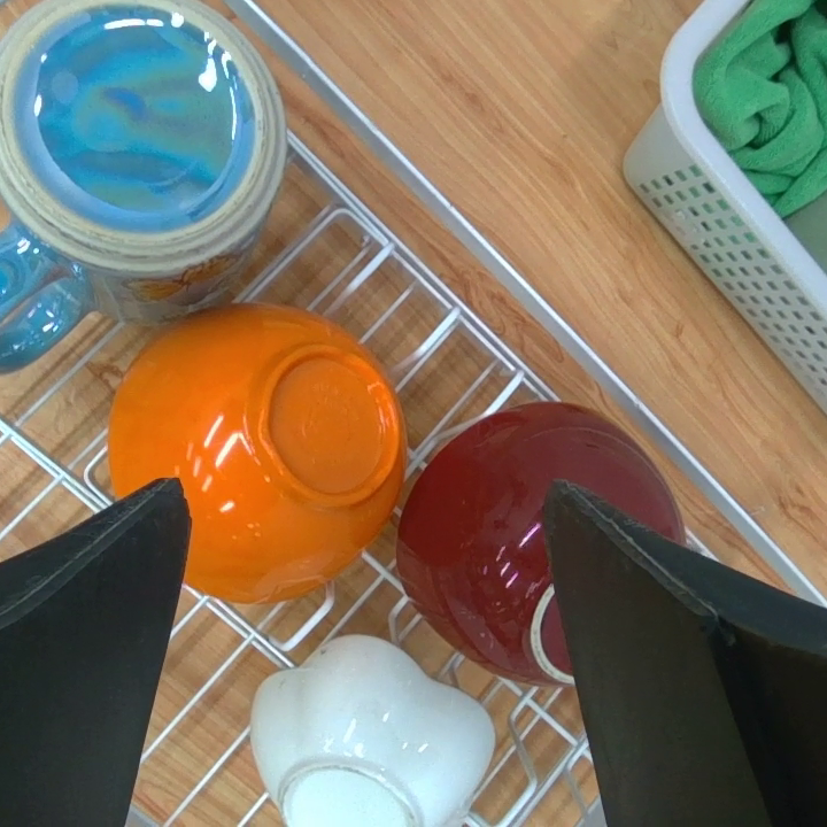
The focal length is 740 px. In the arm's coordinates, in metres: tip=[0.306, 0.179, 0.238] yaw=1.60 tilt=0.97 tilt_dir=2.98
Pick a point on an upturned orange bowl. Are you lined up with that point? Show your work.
Upturned orange bowl: pixel (249, 441)
Spot straight below the gripper: (293, 482)
Gap right in the picture ≈ -0.013 m
Gap up in the picture ≈ 0.013 m
Picture right, in the arm's axes = (cos(yaw), sin(yaw)) = (cos(1.60), sin(1.60)) = (-0.029, 1.000)
Picture up, in the arm's axes = (-sin(yaw), cos(yaw)) = (-1.000, -0.029)
Move = gap right × picture right + gap up × picture up = -0.013 × (-0.029, 1.000) + 0.013 × (-1.000, -0.029) = (-0.013, -0.013) m
Goal = tip + move = (0.306, 0.179) + (-0.013, -0.013) = (0.293, 0.166) m
Distance to move = √((-0.013)² + (-0.013)²) = 0.018 m
Lined up (within 0.02 m)? 0.018 < 0.02, so yes
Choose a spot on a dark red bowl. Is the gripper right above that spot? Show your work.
Dark red bowl: pixel (508, 527)
Spot straight below the gripper: (293, 482)
Gap right in the picture ≈ 0.079 m
Gap up in the picture ≈ -0.016 m
Picture right, in the arm's axes = (cos(yaw), sin(yaw)) = (cos(1.60), sin(1.60)) = (-0.029, 1.000)
Picture up, in the arm's axes = (-sin(yaw), cos(yaw)) = (-1.000, -0.029)
Move = gap right × picture right + gap up × picture up = 0.079 × (-0.029, 1.000) + (-0.016) × (-1.000, -0.029) = (0.014, 0.079) m
Goal = tip + move = (0.306, 0.179) + (0.014, 0.079) = (0.320, 0.258) m
Distance to move = √(0.014² + 0.079²) = 0.080 m
Lined up (within 0.02 m)? 0.080 ≥ 0.02, so no
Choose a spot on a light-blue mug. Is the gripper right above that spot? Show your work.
Light-blue mug: pixel (118, 138)
Spot straight below the gripper: (293, 482)
Gap right in the picture ≈ -0.053 m
Gap up in the picture ≈ 0.097 m
Picture right, in the arm's axes = (cos(yaw), sin(yaw)) = (cos(1.60), sin(1.60)) = (-0.029, 1.000)
Picture up, in the arm's axes = (-sin(yaw), cos(yaw)) = (-1.000, -0.029)
Move = gap right × picture right + gap up × picture up = -0.053 × (-0.029, 1.000) + 0.097 × (-1.000, -0.029) = (-0.095, -0.056) m
Goal = tip + move = (0.306, 0.179) + (-0.095, -0.056) = (0.211, 0.123) m
Distance to move = √((-0.095)² + (-0.056)²) = 0.110 m
Lined up (within 0.02 m)? 0.110 ≥ 0.02, so no
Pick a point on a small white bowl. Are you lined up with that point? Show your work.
Small white bowl: pixel (369, 733)
Spot straight below the gripper: (293, 482)
Gap right in the picture ≈ 0.032 m
Gap up in the picture ≈ -0.090 m
Picture right, in the arm's axes = (cos(yaw), sin(yaw)) = (cos(1.60), sin(1.60)) = (-0.029, 1.000)
Picture up, in the arm's axes = (-sin(yaw), cos(yaw)) = (-1.000, -0.029)
Move = gap right × picture right + gap up × picture up = 0.032 × (-0.029, 1.000) + (-0.090) × (-1.000, -0.029) = (0.089, 0.035) m
Goal = tip + move = (0.306, 0.179) + (0.089, 0.035) = (0.395, 0.214) m
Distance to move = √(0.089² + 0.035²) = 0.096 m
Lined up (within 0.02 m)? 0.096 ≥ 0.02, so no
